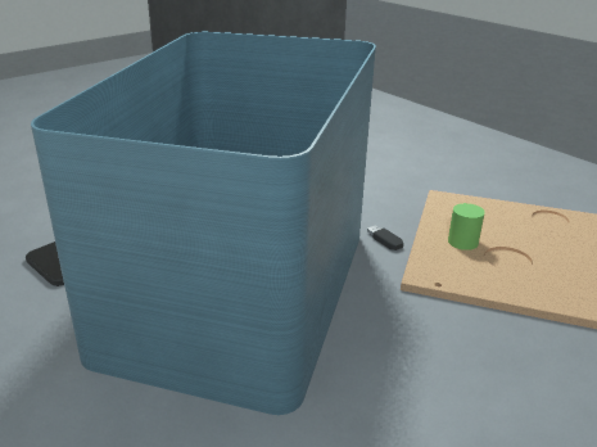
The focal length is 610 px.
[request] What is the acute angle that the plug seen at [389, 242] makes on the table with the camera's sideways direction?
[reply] 55 degrees
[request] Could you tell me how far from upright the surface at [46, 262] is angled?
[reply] 89 degrees
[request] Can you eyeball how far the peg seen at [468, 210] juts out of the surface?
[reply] 3.8 cm
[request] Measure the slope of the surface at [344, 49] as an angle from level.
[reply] 90 degrees
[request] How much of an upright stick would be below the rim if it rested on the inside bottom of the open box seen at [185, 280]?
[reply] 20.3 cm
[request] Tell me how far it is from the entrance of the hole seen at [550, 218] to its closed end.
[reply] 0.3 cm
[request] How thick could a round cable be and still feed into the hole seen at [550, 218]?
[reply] 3.8 cm
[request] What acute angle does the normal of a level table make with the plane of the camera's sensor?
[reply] 30 degrees
